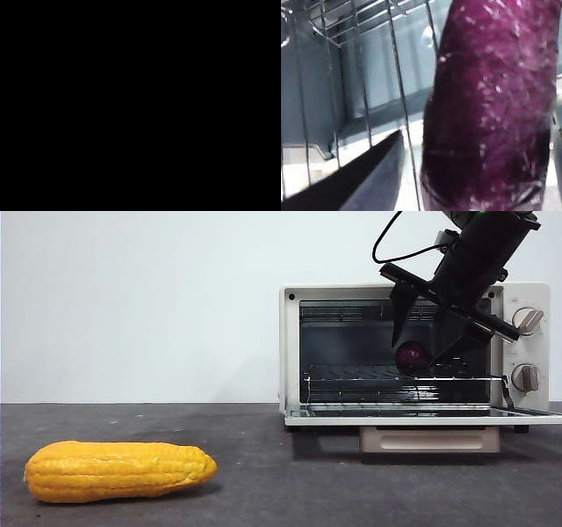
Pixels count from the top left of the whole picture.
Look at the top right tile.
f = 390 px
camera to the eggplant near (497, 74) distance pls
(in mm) 103 mm
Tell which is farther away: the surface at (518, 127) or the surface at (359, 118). the surface at (359, 118)
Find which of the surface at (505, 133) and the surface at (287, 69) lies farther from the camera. the surface at (287, 69)
